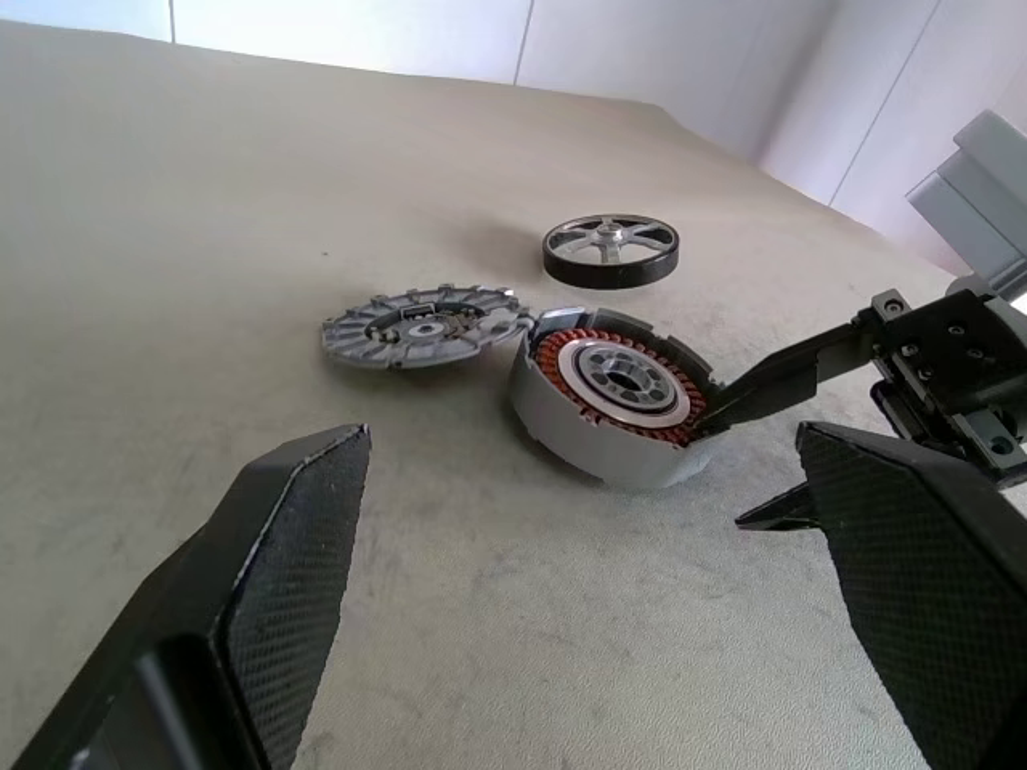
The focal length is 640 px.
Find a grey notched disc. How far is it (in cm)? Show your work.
Position in the image: (422, 328)
Opposite edges: (323, 345), (527, 308)
Span in pixels = sqrt((527 - 323)^2 + (345 - 308)^2) = 207 px
Actual span ≈ 9.3 cm
Distance from the camera = focal length * actual span / span in pixels = 640 * 9.3 / 207 = 28.8 cm
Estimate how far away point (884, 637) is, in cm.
7.8
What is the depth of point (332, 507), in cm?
8.7
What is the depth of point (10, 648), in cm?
14.9
